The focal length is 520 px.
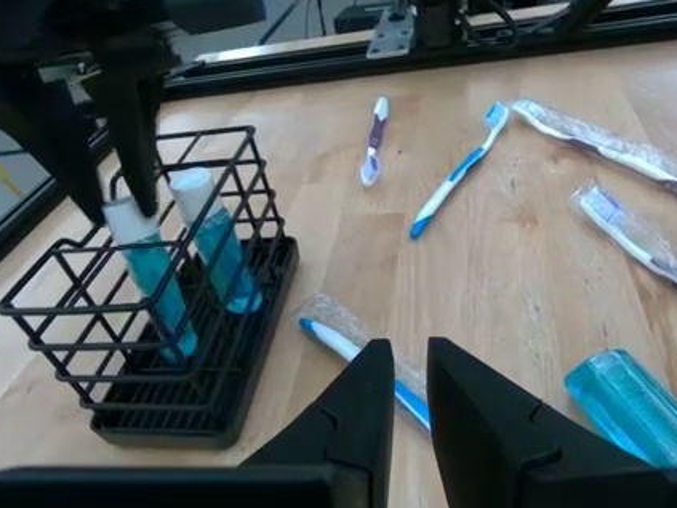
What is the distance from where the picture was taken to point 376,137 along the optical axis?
482mm

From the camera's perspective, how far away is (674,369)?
0.788ft

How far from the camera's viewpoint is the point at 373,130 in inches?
19.25

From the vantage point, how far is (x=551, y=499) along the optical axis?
0.05 meters

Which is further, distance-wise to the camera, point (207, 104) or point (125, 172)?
point (207, 104)

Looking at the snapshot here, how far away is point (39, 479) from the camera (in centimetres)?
3.6

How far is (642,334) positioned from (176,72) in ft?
2.14

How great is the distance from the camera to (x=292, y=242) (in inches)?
14.10

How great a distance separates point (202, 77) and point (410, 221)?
440mm

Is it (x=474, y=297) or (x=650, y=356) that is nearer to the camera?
(x=650, y=356)

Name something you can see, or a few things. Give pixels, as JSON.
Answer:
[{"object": "small black wire holder", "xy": [144, 372]}]

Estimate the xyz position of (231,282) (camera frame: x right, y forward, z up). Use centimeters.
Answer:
(-5.7, 28.1, -1.6)

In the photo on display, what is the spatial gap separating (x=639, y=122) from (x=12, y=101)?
434 millimetres

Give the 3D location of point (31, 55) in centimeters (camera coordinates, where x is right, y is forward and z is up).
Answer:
(-12.7, 21.8, 8.2)

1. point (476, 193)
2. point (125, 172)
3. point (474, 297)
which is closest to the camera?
point (125, 172)

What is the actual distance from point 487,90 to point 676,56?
18.5 cm

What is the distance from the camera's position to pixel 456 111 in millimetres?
501

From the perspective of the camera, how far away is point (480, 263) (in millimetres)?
327
